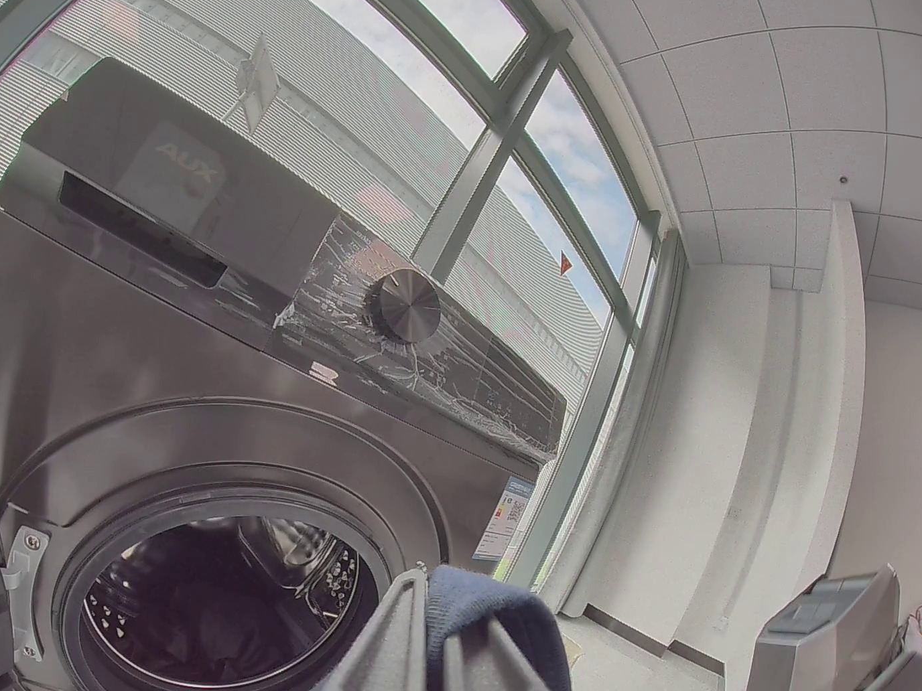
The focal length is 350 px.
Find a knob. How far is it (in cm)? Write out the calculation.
Pixel: (407, 300)
Edge pixels: (391, 272), (426, 338)
Size in the image = √((426 - 391)² + (338 - 272)²) = 75 px
Physical size ≈ 5.9 cm
Distance = focal length × physical size / size in the image = 350 × 5.9 / 75 = 27.5 cm
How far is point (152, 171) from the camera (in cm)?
15.2
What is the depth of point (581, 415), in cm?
205.2
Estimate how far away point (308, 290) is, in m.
0.224
